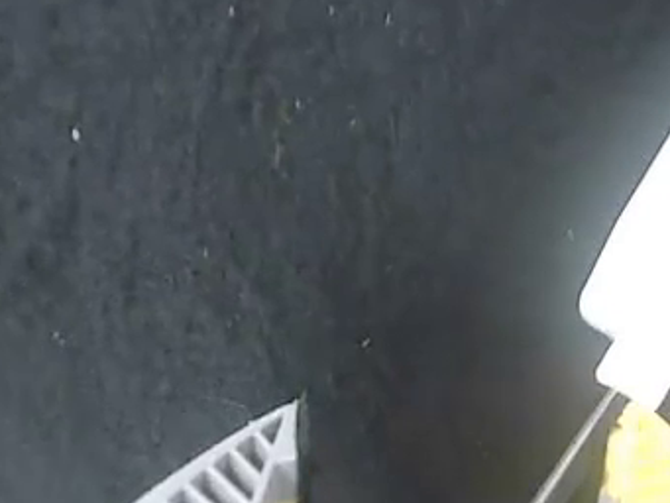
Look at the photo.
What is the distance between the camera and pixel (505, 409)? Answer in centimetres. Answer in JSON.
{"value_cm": 15.3}
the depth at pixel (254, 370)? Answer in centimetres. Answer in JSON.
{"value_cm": 15.2}
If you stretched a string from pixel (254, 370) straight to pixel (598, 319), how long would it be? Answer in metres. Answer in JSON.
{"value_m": 0.060}
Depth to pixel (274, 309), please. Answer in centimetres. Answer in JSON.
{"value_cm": 15.4}
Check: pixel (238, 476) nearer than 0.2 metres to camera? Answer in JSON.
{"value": true}
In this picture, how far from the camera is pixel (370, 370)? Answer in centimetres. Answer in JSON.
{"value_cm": 15.3}
